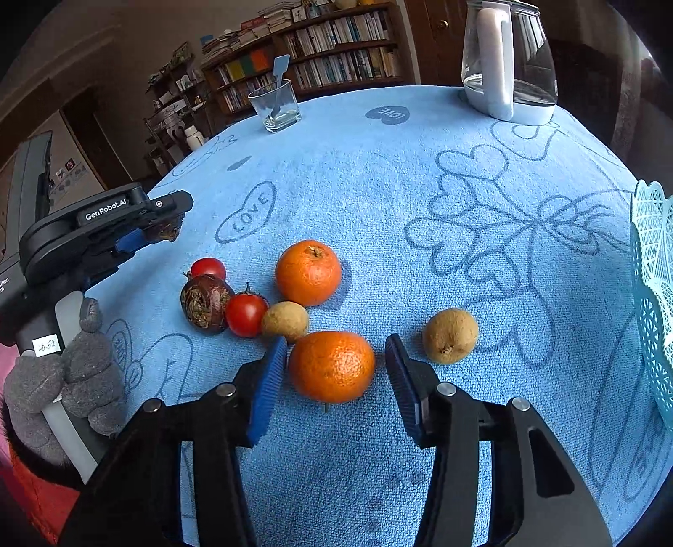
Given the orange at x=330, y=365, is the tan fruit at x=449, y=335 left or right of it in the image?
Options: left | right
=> right
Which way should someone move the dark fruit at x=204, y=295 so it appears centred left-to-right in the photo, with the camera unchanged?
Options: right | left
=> right
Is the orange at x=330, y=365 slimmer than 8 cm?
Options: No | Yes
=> Yes
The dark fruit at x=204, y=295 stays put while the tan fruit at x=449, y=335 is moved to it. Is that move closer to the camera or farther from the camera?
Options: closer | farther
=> farther
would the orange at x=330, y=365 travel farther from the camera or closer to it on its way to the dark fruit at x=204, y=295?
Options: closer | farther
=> farther
